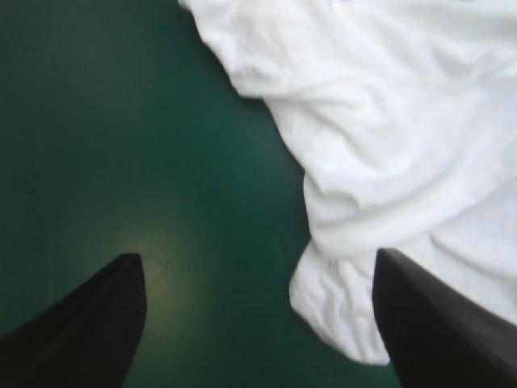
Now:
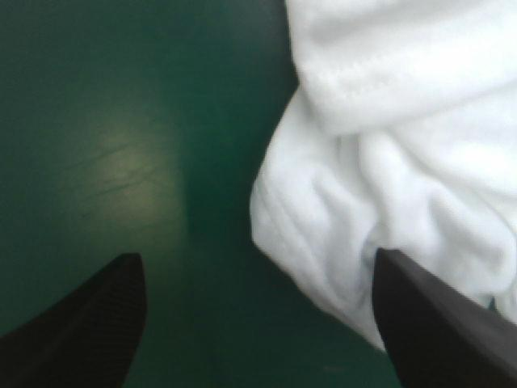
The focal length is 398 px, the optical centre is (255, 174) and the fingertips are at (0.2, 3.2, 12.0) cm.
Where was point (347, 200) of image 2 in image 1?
[333, 287]
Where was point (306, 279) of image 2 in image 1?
[316, 322]
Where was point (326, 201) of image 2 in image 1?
[324, 287]
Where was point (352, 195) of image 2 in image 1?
[334, 284]
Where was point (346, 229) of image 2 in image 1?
[333, 299]
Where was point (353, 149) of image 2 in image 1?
[335, 265]
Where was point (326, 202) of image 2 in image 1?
[324, 287]
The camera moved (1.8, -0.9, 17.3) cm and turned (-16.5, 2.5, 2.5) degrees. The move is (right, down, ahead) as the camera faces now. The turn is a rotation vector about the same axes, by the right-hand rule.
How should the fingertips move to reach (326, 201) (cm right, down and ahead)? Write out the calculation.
Match in image 1: (324, 287)
Lens distortion: small, but there's too little parallax to triangulate reliably
Estimated depth ≈ 12.1 cm
Right of the camera = (x - centre x) * depth / focal length = (326 - 255) * 12.1 / 398 = 2.2 cm
Down from the camera = (y - centre y) * depth / focal length = (201 - 174) * 12.1 / 398 = 0.8 cm
Offset = (right, down, depth) - fingertips = (2.2, 0.8, 12.1) - (0.2, 3.2, 12.0) = (2.0, -2.4, 0.1) cm
Would closing now pinch that exact spot? no
